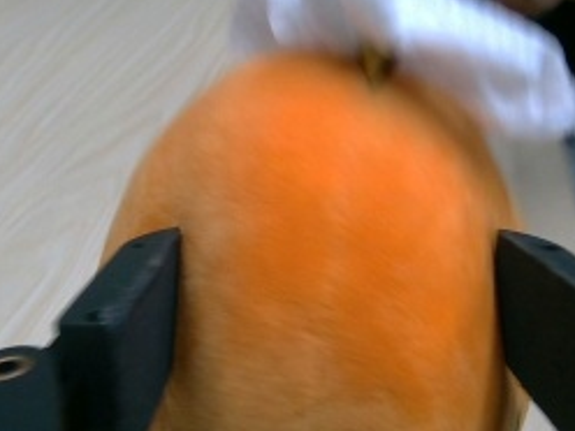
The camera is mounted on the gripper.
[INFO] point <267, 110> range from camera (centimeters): 9.6
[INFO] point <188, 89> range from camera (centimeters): 32.2
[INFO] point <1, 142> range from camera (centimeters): 27.2
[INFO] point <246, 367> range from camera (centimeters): 8.1
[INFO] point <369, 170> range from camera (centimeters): 8.9
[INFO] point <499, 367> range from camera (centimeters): 9.1
